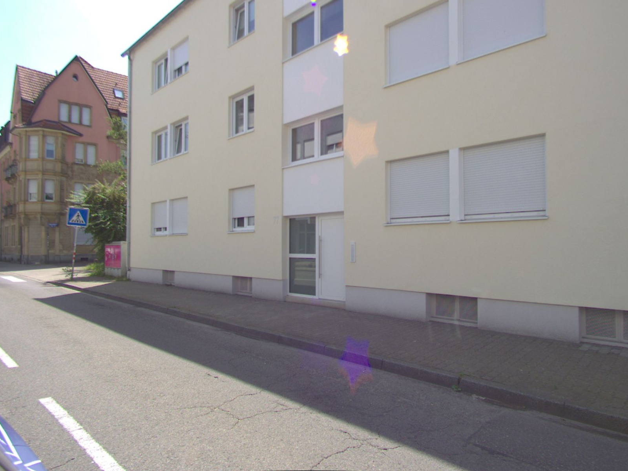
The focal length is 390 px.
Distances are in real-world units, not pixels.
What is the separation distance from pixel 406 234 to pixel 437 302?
1.37 metres

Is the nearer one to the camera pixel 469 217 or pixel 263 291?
pixel 469 217

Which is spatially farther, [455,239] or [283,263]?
[283,263]

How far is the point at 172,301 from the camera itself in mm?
11101

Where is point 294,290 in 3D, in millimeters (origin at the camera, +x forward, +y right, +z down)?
(10333, -508, 1401)

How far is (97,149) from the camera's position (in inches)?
1344

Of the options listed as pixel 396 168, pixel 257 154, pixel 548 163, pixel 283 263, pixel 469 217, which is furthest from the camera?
pixel 257 154

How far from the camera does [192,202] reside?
1321 centimetres

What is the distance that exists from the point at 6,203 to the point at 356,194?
1731 inches

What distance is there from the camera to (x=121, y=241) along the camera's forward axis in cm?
1839

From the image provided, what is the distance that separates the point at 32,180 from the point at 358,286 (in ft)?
109

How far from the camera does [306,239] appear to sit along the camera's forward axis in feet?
33.0

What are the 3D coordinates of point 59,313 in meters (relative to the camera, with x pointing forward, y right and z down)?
(9.47, -6.18, 1.83)

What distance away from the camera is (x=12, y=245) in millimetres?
36211

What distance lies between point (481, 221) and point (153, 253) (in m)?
12.4

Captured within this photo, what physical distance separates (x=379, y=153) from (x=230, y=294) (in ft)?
20.3

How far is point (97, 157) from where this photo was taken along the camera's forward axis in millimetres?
34098

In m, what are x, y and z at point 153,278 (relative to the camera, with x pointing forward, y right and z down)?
(15.20, -6.24, 1.61)

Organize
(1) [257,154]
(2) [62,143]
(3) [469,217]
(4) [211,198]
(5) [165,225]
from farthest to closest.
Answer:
(2) [62,143] → (5) [165,225] → (4) [211,198] → (1) [257,154] → (3) [469,217]

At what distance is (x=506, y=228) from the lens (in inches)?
251

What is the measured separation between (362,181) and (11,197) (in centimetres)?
4098

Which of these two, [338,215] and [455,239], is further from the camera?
[338,215]

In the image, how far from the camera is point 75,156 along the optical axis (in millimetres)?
33038
